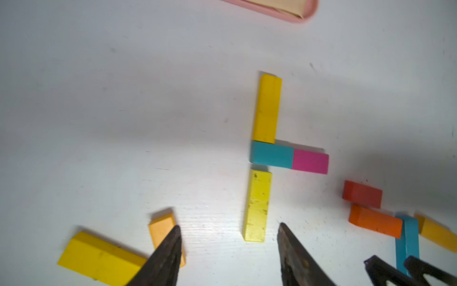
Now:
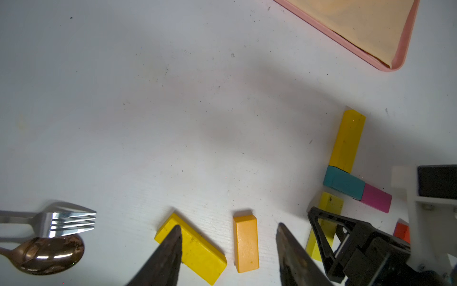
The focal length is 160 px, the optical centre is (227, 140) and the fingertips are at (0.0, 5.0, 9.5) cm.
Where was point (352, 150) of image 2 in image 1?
[272, 118]
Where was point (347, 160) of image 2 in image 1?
[267, 130]
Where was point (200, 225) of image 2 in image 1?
[116, 236]
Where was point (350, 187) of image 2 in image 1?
[276, 157]
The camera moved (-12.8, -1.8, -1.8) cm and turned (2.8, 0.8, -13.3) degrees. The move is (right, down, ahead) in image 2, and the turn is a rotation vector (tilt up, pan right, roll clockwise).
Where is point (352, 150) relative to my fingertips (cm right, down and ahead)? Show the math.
Same point in image 1: (272, 118)
Lens distortion: small
Without the rotation = (272, 118) rotated by (-2.8, -0.8, 13.3) degrees = (272, 136)
Shift in x = 272 - 352 = -80 px
Pixels from centre = 272 - 227 = 45 px
Depth = (focal length · move right - pixels from centre · move ahead) / shift = (160 · (-12.8) - 45 · (-1.8)) / (-80) = (-2048 - (-81)) / (-80) = -1967 / (-80) = 24.6 cm
Right of the camera = (x - centre x) · depth / focal length = (352 - 227) · 24.6 / 160 = 19.2 cm
Down from the camera = (y - centre y) · depth / focal length = (150 - 140) · 24.6 / 160 = 1.5 cm
From the fingertips = (right, down, depth) - fingertips = (19.2, 1.5, 24.6) - (0.0, 5.0, 9.5) = (19.2, -3.5, 15.1) cm
Would the fingertips close on that exact spot? no
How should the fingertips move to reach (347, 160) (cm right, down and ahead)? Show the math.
Same point in image 1: (267, 130)
Lens distortion: small
Without the rotation = (267, 130) rotated by (-2.8, -0.8, 13.3) degrees = (265, 147)
Shift in x = 265 - 347 = -82 px
Pixels from centre = 265 - 227 = 38 px
Depth = (focal length · move right - pixels from centre · move ahead) / shift = (160 · (-12.8) - 38 · (-1.8)) / (-82) = (-2048 - (-68.4)) / (-82) = -1979.6 / (-82) = 24.1 cm
Right of the camera ≈ 18.0 cm
Down from the camera ≈ 2.8 cm
From the fingertips = (right, down, depth) - fingertips = (18.0, 2.8, 24.1) - (0.0, 5.0, 9.5) = (18.0, -2.2, 14.6) cm
Would the fingertips close on that exact spot? no
